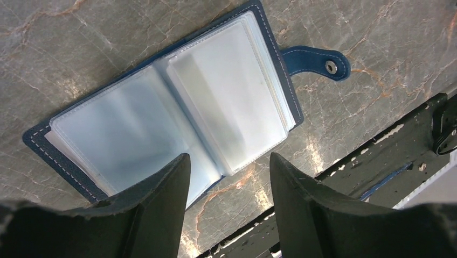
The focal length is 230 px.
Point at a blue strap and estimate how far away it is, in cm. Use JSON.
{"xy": [305, 58], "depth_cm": 17.0}
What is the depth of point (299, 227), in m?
0.085
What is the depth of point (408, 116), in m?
0.266
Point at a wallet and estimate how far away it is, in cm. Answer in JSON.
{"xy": [203, 103], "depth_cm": 15.1}
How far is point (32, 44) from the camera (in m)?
0.119
